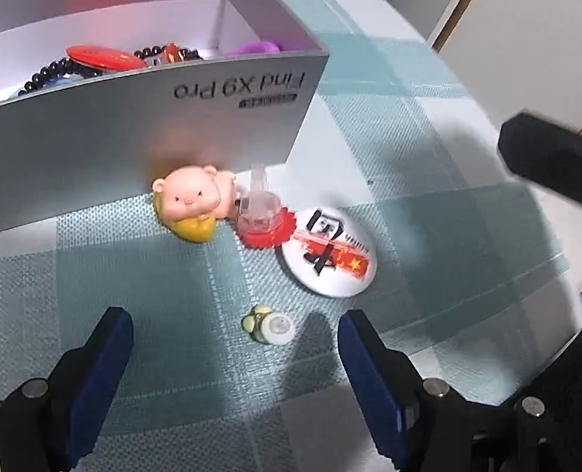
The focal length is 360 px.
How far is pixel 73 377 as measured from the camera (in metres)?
0.07

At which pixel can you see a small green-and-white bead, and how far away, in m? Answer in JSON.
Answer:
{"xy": [270, 326], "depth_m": 0.118}

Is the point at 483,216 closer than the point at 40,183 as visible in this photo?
No

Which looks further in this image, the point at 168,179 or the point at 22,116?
the point at 168,179

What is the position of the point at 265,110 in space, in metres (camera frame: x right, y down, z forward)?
(-0.008, -0.046, 0.127)

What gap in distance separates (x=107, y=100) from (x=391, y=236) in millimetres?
129

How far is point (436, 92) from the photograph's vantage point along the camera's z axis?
9.35 inches

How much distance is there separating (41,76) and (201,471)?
0.598 feet

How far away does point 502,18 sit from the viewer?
0.39 meters

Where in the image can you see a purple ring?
(261, 49)

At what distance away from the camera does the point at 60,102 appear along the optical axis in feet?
0.27

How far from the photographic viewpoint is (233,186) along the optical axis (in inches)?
5.54

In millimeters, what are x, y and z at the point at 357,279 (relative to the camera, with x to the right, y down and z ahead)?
(26, 17, 140)

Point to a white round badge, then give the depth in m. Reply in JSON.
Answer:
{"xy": [328, 252], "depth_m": 0.142}

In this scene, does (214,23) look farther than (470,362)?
Yes

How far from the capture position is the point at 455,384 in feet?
0.45

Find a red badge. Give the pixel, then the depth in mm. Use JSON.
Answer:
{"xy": [102, 56], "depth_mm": 133}

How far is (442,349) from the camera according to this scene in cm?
14.4

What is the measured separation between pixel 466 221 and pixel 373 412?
0.14 m

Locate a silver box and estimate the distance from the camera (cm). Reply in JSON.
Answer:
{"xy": [93, 131], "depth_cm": 9.7}

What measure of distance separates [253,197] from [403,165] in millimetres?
96

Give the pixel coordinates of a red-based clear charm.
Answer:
[261,219]

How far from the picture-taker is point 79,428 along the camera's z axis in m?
0.06
